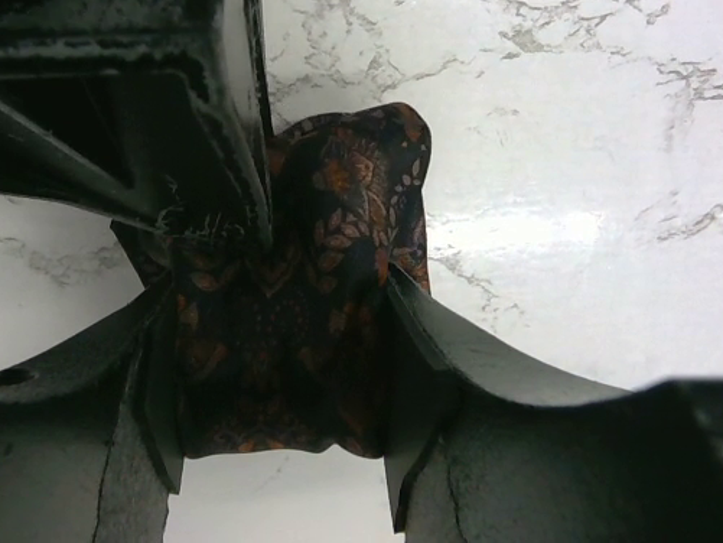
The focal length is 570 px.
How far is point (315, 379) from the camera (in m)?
0.11
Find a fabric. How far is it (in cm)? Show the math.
Pixel: (285, 347)
Edges: (279, 135), (279, 448)
Span in pixels = 448 − 135 = 313 px
Actual span ≈ 6.6 cm
Distance = focal length × actual span ÷ span in pixels = 570 × 6.6 ÷ 313 = 12.0 cm
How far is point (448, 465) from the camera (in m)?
0.07
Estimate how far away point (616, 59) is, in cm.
14.6
